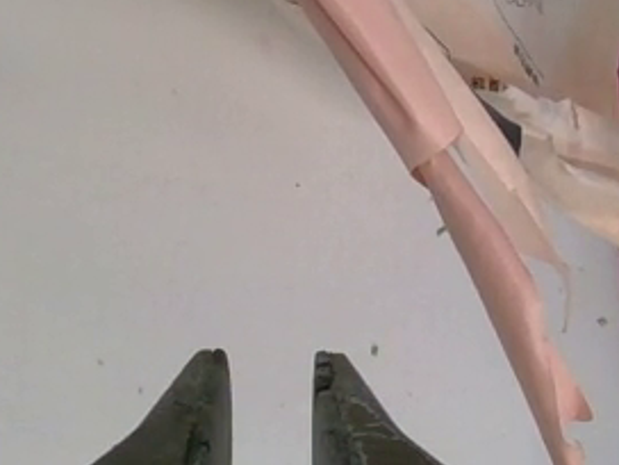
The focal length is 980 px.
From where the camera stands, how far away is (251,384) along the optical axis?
32.2 cm

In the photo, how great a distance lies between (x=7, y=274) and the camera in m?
0.269

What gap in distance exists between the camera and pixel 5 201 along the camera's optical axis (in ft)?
0.889

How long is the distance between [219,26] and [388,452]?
0.814ft

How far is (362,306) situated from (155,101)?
0.360 ft

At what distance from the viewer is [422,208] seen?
389 mm

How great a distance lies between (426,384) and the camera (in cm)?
37.9

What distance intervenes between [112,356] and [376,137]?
141 millimetres

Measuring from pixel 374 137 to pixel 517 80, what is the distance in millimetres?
85

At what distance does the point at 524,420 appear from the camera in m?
0.419

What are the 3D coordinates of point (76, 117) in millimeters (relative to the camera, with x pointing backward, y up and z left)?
(-289, 34, 69)

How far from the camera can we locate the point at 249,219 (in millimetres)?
330

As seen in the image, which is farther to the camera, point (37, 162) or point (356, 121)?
point (356, 121)

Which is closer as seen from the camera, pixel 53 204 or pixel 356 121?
pixel 53 204

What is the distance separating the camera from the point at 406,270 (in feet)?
1.245

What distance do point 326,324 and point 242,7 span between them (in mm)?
114

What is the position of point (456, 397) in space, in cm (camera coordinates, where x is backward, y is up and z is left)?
(-39.1, -6.6, -5.8)

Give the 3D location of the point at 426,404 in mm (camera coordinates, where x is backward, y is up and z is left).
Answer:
(-378, -66, -45)

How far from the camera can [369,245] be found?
0.367m

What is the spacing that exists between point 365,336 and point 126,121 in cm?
12.1
